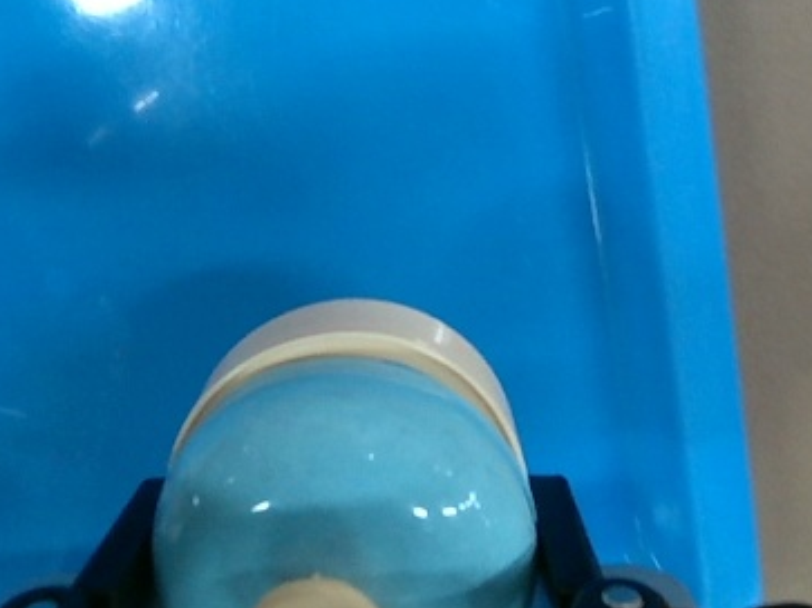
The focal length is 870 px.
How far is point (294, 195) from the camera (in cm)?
22.0
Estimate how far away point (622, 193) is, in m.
0.198
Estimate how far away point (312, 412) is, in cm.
12.1
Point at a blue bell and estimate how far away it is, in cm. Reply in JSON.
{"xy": [354, 537], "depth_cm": 11.4}
